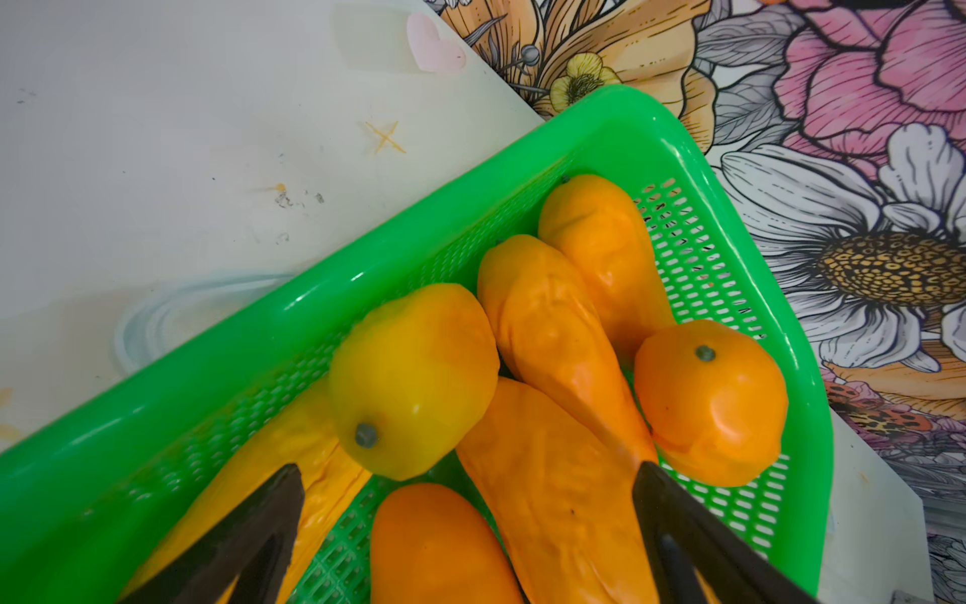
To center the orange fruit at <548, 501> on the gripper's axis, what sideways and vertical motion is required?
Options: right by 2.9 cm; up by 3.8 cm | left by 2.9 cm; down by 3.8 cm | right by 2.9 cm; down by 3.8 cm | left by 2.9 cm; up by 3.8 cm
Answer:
right by 2.9 cm; down by 3.8 cm
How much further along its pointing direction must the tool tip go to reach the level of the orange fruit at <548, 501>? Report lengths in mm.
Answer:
20 mm
